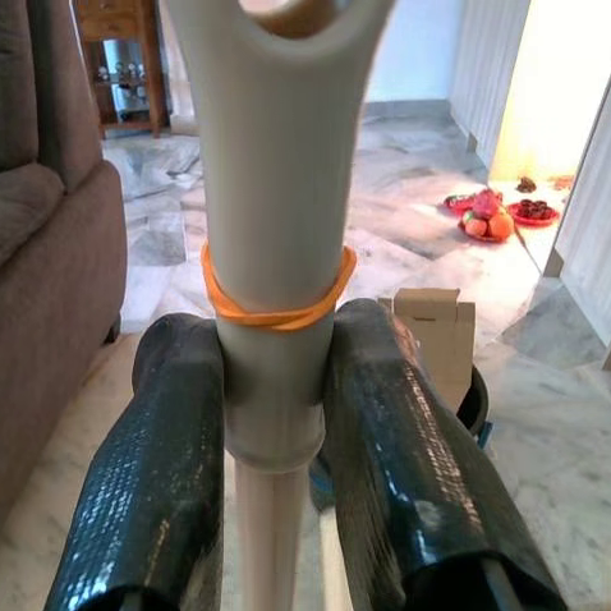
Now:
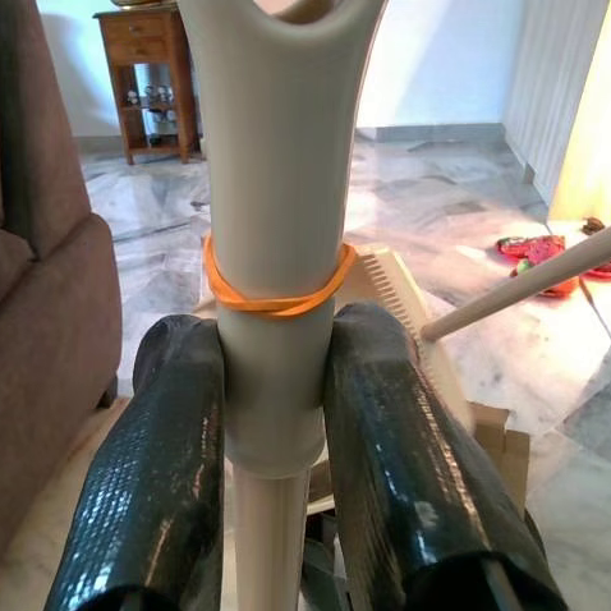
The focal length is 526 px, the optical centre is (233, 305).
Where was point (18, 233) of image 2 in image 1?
[52, 167]
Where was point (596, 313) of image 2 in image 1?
[528, 253]
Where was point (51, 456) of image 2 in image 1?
[80, 367]
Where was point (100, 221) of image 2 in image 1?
[111, 167]
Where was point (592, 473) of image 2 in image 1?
[524, 369]
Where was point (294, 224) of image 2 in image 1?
moved
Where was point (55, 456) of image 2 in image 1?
[82, 368]
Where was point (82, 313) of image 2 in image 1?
[102, 244]
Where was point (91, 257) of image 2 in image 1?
[107, 196]
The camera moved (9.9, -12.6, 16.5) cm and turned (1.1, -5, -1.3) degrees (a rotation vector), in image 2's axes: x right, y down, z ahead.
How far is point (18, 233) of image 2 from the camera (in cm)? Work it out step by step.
In image 1: (52, 167)
Lens distortion: small
With the camera's turn undone = (52, 167) rotated by (-1.1, 5, 1.3) degrees = (106, 178)
Shift in x = 106 - 18 = 88 px
Pixels from centre = 106 - 233 = -127 px
Depth = (focal length * move right - pixels from centre * move ahead) / shift = (526 * 9.9 - (-127) * 16.5) / 88 = (5207.4 - (-2095.5)) / 88 = 7302.9 / 88 = 83.0 cm
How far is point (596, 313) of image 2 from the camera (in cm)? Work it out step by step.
In image 1: (528, 253)
Lens distortion: small
With the camera's turn undone = (528, 253) rotated by (-1.1, 5, 1.3) degrees = (592, 268)
Shift in y = 268 - 313 = -45 px
Pixels from centre = 268 - 305 = -37 px
Depth = (focal length * move down - pixels from centre * move ahead) / shift = (526 * (-12.6) - (-37) * 16.5) / (-45) = (-6627.6 - (-610.5)) / (-45) = -6017.1 / (-45) = 133.7 cm
